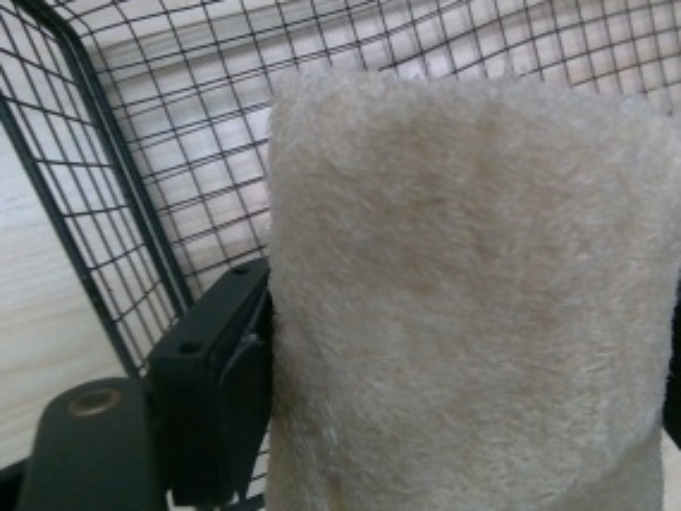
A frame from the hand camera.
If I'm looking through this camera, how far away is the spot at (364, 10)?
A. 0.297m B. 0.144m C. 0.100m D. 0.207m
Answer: D
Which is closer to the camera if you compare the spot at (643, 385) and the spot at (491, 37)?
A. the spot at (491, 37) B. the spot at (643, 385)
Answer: B
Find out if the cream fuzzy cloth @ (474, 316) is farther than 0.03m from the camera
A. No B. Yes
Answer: B
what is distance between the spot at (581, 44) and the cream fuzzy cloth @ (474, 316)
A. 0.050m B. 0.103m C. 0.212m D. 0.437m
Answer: C
